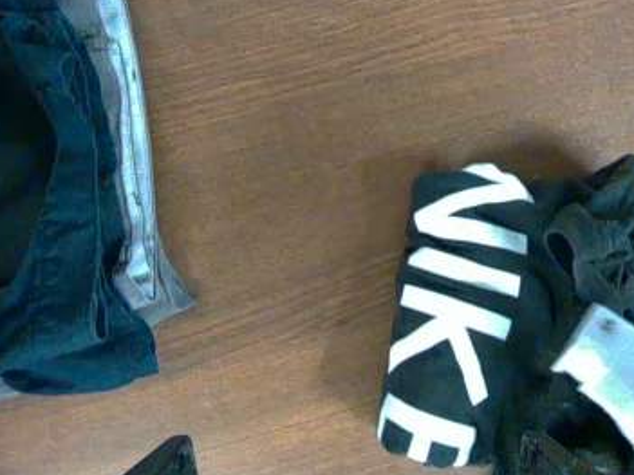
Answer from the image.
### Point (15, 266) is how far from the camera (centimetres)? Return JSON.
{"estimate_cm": 32.4}

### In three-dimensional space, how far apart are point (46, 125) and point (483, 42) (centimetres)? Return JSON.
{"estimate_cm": 30.6}

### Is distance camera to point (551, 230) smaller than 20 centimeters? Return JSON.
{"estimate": false}

